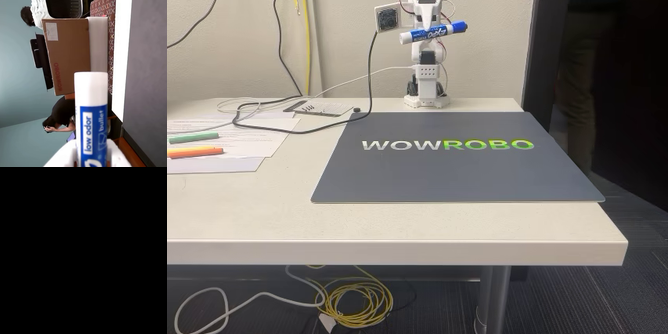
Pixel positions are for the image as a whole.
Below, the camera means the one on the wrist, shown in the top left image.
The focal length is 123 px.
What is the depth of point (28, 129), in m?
2.996
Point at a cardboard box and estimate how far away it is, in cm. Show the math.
Position in the image: (67, 53)
Endpoints: (64, 19), (73, 92)
Size in the image = sqrt((73 - 64)^2 + (92 - 19)^2) = 74 px
Real size ≈ 37.1 cm
Distance from the camera = focal length * real size / size in the image = 123 * 37.1 / 74 = 61.7 cm
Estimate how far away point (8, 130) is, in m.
2.975
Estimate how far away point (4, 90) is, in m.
2.643
